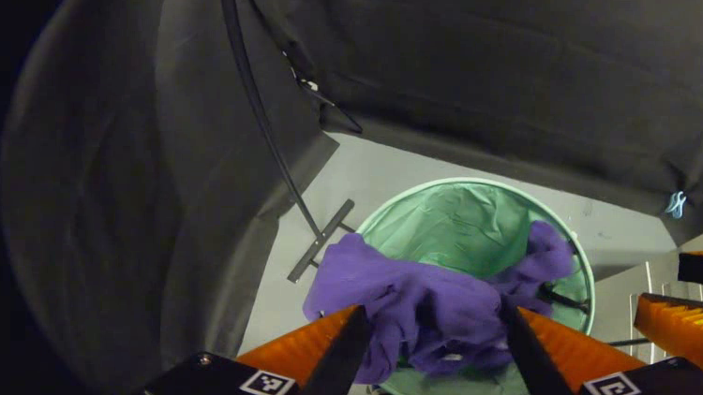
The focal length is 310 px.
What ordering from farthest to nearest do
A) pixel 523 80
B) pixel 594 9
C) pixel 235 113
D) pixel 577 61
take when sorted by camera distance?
pixel 235 113, pixel 523 80, pixel 577 61, pixel 594 9

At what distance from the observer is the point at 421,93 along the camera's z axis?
2.268 feet

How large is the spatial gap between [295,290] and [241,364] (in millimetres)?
751

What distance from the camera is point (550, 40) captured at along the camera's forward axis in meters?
0.426

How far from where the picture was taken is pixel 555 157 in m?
0.702

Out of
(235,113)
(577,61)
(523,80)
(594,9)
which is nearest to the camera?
(594,9)

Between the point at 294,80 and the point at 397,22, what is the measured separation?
34.3 cm

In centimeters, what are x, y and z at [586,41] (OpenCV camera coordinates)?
(43.9, -36.8, 38.3)

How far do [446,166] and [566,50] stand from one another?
51.6cm

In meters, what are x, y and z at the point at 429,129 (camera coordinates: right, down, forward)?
(0.211, -0.215, 0.791)

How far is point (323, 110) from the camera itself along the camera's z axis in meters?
0.880

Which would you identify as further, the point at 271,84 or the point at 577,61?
the point at 271,84

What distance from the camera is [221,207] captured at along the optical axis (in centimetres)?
75.1

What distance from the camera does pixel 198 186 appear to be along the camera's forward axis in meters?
0.664

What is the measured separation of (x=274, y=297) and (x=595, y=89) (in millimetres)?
1031

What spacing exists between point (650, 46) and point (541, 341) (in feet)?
2.285

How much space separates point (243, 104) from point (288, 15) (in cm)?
26.9

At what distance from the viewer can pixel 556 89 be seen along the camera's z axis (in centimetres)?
51.9

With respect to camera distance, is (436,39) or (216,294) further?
(216,294)

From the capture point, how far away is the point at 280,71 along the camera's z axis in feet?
2.337

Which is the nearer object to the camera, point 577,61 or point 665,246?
point 577,61

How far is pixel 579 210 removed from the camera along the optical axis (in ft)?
2.370

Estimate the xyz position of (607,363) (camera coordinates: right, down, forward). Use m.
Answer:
(0.086, 0.074, 0.063)
